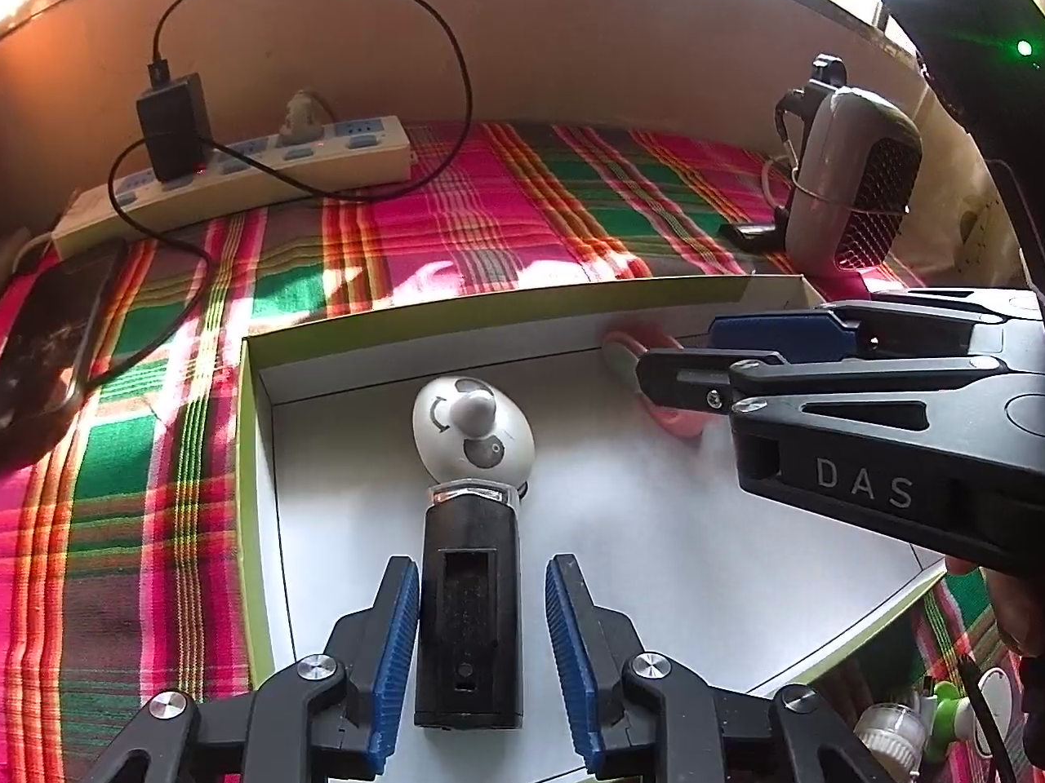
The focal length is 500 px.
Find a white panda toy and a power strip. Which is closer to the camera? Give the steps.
White panda toy: at (469, 431), depth ≈ 14.7 cm
Power strip: at (350, 155), depth ≈ 26.5 cm
Comparison: 14.7 < 26.5
Answer: white panda toy
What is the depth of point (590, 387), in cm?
18.8
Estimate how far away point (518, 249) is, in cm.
24.7
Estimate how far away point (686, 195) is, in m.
0.32
